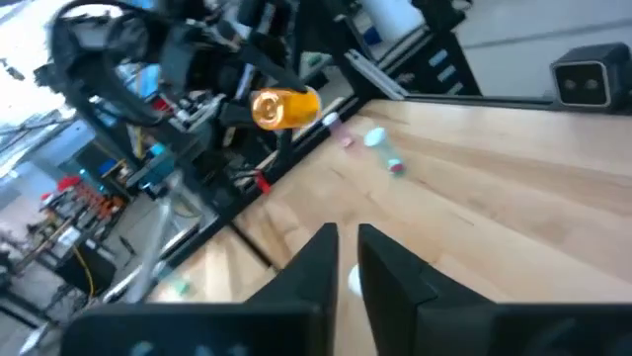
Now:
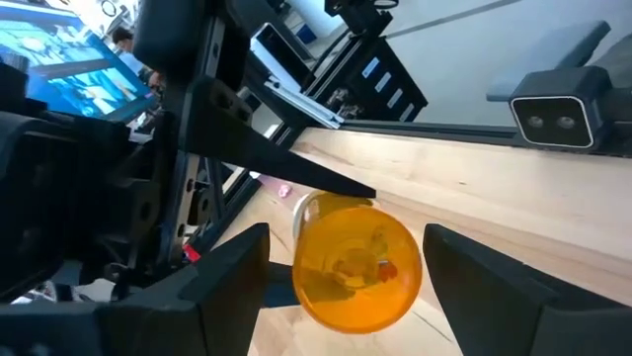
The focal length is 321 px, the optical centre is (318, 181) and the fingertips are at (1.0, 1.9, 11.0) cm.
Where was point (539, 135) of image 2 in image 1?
[571, 97]
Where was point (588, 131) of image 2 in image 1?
[606, 91]
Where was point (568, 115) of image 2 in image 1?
[594, 78]
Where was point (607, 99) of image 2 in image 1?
[624, 69]
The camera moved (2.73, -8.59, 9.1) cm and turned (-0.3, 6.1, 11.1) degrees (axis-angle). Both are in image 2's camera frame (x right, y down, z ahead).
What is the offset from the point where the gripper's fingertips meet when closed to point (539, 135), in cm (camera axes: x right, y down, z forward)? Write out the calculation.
Match in image 1: (571, 97)
Lens distortion: small
With the camera's turn undone = (571, 97) rotated by (0.3, -6.1, -11.1) degrees = (501, 60)
Parallax in y = 60 - 135 = -75 px
Pixels from centre = 60 - 181 = -121 px
Depth = (focal length × move down - pixels from centre × move ahead) / parallax = (321 × (-8.59) - (-121) × 9.1) / (-75) = (-2757.39 - (-1101.1)) / (-75) = -1656.29 / (-75) = 22.1 cm
Right of the camera ≈ 15.4 cm
Down from the camera ≈ -3.2 cm
Offset = (right, down, depth) - fingertips = (15.4, -3.2, 22.1) - (1.0, 1.9, 11.0) = (14.4, -5.1, 11.1) cm
Between the fingers? no
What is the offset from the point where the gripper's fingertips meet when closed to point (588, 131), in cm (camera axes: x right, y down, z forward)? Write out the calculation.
Match in image 1: (606, 91)
Lens distortion: small
With the camera's turn undone = (606, 91) rotated by (0.3, -6.1, -11.1) degrees = (530, 50)
Parallax in y = 50 - 131 = -81 px
Pixels from centre = 50 - 181 = -131 px
Depth = (focal length × move down - pixels from centre × move ahead) / parallax = (321 × (-8.59) - (-131) × 9.1) / (-81) = (-2757.39 - (-1192.1)) / (-81) = -1565.29 / (-81) = 19.3 cm
Right of the camera ≈ 16.4 cm
Down from the camera ≈ -3.1 cm
Offset = (right, down, depth) - fingertips = (16.4, -3.1, 19.3) - (1.0, 1.9, 11.0) = (15.4, -5.0, 8.3) cm
Between the fingers? no
